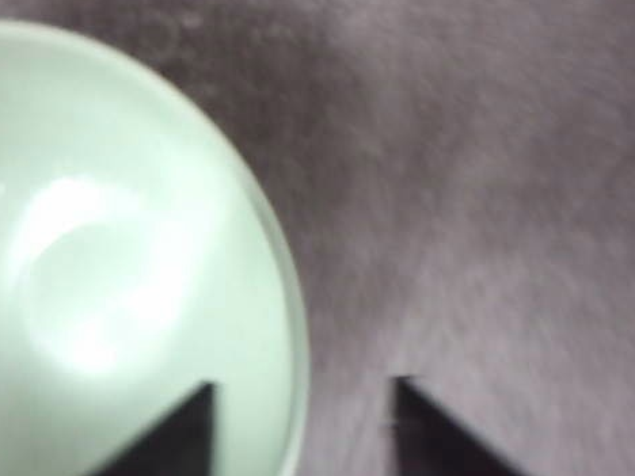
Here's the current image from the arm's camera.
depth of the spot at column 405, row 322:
6.7 inches
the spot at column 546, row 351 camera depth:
6.6 inches
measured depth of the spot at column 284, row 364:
5.1 inches
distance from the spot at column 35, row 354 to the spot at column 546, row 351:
5.9 inches
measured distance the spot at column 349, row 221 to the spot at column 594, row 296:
2.7 inches
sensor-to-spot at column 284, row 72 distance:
6.8 inches
